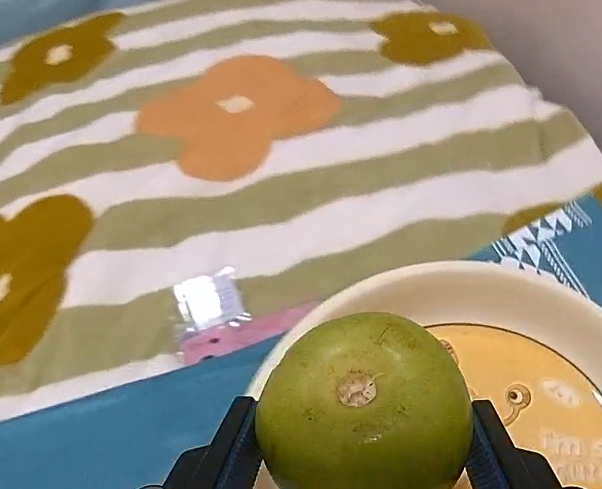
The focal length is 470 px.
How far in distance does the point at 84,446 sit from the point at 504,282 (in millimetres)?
218

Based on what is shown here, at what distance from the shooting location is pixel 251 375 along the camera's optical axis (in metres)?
0.22

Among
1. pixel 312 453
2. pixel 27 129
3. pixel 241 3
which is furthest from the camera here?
pixel 241 3

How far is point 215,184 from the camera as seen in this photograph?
0.58m

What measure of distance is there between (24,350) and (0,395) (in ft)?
0.18

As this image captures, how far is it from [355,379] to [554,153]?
0.59 meters

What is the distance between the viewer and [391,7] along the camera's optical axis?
0.90 m

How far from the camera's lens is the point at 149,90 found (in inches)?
27.77

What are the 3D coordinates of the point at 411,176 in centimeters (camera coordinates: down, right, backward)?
(-8.4, 13.3, -56.2)

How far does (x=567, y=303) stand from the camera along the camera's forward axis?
0.645 ft

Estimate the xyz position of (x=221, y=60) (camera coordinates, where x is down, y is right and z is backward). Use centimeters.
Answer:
(-30.8, -13.9, -74.5)

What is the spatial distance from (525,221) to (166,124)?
0.50m

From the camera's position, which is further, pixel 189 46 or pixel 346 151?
pixel 189 46

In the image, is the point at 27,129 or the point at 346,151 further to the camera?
the point at 27,129

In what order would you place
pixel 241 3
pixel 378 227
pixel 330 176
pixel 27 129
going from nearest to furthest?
pixel 378 227 < pixel 330 176 < pixel 27 129 < pixel 241 3

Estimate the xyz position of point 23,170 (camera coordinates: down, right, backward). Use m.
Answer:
(-0.117, -0.415, -0.610)

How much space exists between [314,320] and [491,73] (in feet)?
2.08

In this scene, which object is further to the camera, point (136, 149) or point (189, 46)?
point (189, 46)

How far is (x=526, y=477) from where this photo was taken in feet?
0.24

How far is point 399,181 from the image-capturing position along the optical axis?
1.837ft

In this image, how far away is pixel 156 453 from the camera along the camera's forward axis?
195 mm

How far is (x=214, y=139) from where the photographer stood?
0.62 m

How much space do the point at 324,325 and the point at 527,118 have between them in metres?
0.62
